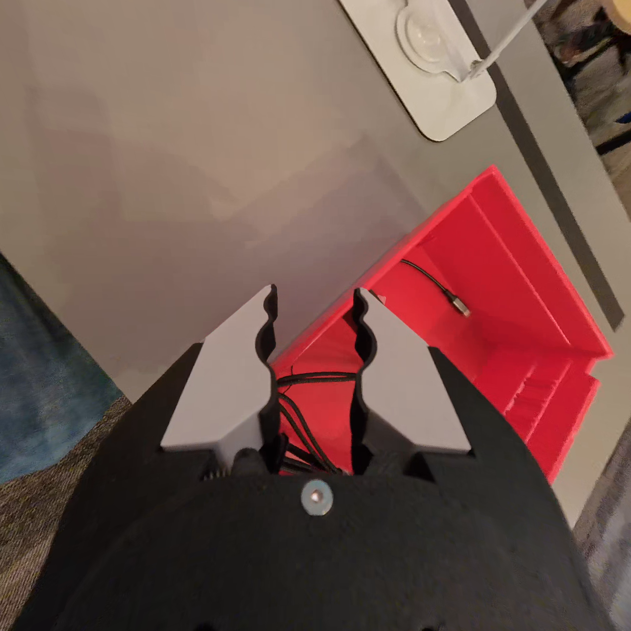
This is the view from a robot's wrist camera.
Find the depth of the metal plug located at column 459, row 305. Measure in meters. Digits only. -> 0.310
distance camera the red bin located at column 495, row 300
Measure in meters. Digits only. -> 0.287
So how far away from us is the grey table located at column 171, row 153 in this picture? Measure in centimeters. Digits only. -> 23.0
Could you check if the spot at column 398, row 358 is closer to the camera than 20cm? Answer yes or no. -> yes
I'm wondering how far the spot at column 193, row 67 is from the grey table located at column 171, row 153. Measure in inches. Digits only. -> 3.5
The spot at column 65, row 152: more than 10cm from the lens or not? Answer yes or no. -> yes
